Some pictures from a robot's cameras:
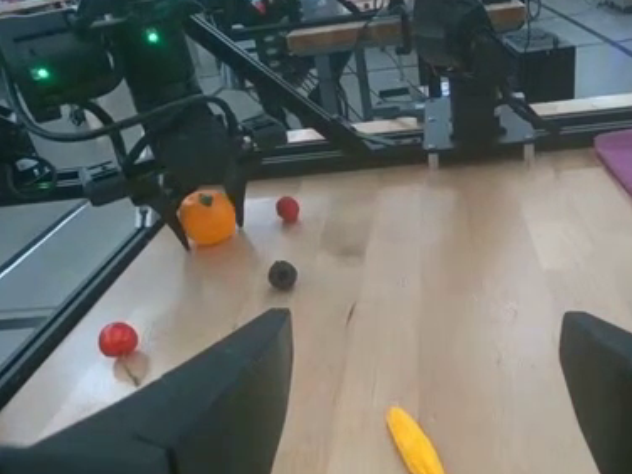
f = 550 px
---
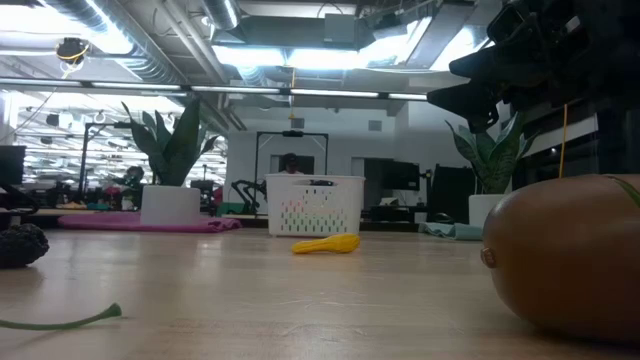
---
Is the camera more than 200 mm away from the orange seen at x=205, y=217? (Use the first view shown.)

Yes.

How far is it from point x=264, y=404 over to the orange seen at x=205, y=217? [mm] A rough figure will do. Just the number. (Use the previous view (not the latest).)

458

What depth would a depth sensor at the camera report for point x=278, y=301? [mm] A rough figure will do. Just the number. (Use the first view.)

448

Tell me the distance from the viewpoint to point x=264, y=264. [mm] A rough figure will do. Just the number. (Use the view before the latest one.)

508

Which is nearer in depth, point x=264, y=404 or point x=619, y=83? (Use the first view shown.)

point x=264, y=404

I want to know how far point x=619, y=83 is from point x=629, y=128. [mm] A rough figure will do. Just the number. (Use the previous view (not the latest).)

2932

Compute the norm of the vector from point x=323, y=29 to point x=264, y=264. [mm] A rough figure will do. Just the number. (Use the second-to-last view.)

1618

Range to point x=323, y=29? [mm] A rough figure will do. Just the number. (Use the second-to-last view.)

1936

